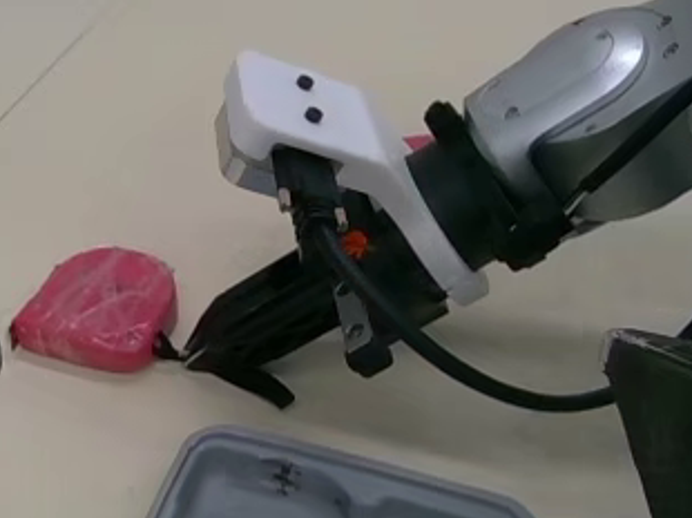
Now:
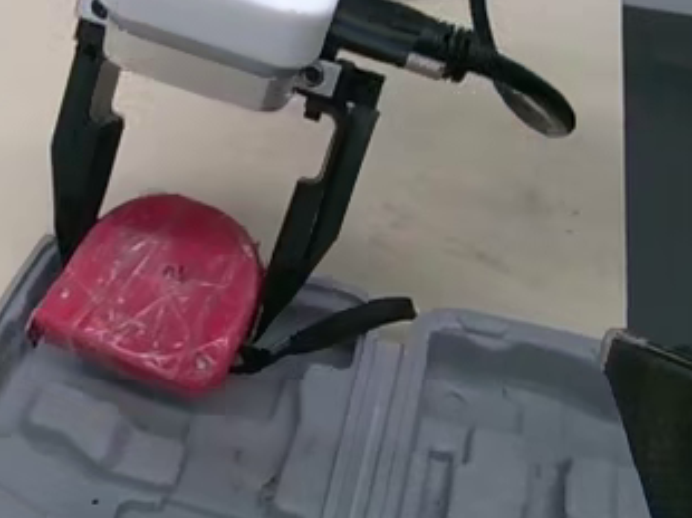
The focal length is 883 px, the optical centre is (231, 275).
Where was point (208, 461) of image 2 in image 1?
out of view
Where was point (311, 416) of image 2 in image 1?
out of view
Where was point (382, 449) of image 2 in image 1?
out of view
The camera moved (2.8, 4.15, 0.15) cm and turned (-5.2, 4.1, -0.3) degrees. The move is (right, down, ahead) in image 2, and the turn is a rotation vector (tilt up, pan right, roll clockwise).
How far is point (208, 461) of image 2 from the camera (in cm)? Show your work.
In image 1: out of view, so can't triangulate
Depth by eye ≈ 25.7 cm
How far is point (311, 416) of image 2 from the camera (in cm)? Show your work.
In image 1: out of view, so can't triangulate
Depth by eye ≈ 26.1 cm
